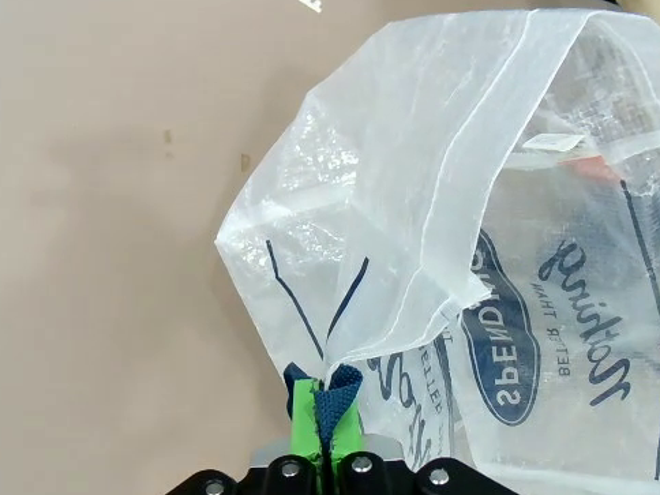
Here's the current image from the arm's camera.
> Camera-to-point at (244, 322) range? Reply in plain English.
In this image, the depth of the point at (244, 322) is roughly 361 mm.
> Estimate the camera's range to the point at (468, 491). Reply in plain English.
The point at (468, 491) is at a depth of 93 mm.
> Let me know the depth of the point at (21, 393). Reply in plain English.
Relative to the camera, the point at (21, 393) sits at a depth of 320 mm.
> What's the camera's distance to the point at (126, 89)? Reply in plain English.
The distance between the camera and the point at (126, 89) comes out to 330 mm.
